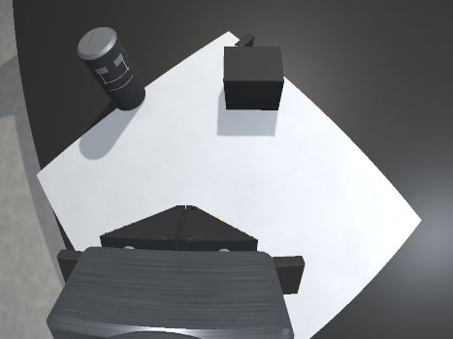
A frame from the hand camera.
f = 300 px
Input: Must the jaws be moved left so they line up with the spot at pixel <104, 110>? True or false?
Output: true
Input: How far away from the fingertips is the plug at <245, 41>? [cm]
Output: 36.3
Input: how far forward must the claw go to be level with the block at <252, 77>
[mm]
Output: 219
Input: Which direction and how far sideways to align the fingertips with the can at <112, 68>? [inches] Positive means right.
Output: -4.1
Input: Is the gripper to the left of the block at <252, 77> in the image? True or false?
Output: true
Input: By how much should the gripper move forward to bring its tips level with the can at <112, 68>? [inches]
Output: 8.5
